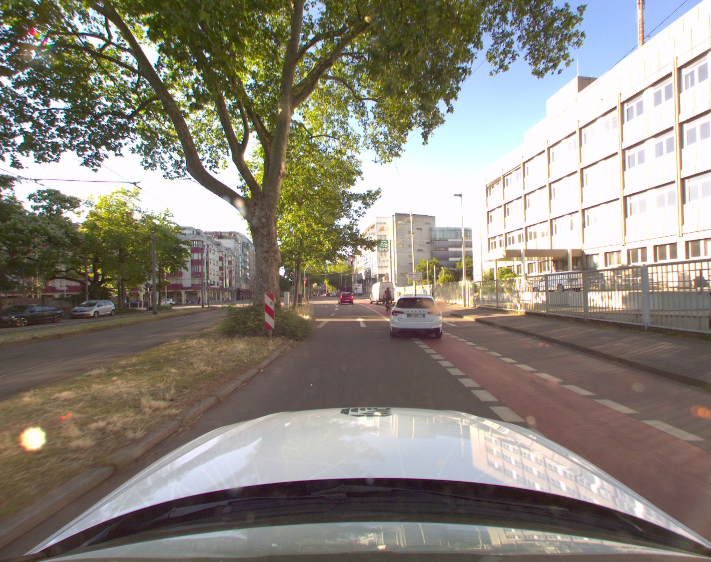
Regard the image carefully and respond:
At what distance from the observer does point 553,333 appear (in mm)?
9778

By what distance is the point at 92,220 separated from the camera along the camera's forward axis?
35.8 m

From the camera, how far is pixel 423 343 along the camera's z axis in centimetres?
902

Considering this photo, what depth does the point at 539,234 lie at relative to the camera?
42074mm

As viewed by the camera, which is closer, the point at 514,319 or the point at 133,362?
the point at 133,362

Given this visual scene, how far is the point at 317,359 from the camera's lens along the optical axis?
23.2 ft

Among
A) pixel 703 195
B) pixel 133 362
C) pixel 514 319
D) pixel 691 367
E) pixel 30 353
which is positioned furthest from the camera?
pixel 703 195

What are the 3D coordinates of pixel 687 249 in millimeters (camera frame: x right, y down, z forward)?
(27909, -2601, 25438)

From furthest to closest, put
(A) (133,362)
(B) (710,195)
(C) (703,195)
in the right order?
(B) (710,195) > (C) (703,195) > (A) (133,362)

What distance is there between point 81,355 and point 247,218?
6354 millimetres

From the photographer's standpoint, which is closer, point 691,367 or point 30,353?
point 691,367

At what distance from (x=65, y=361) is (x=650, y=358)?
13.5 metres

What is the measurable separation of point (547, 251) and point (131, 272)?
44999 mm

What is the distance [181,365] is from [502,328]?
36.6 feet

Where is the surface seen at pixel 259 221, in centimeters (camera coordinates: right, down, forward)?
(-344, -208, 1125)

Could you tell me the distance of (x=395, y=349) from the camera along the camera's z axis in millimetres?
8006

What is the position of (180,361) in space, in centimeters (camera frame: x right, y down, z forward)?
(-356, 163, 632)

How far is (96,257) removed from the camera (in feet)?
126

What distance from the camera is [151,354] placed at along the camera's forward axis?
24.4ft

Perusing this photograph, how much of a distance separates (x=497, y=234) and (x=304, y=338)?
1932 inches

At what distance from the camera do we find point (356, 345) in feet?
28.7

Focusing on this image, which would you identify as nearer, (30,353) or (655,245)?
(30,353)

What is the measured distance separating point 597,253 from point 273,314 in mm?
38559
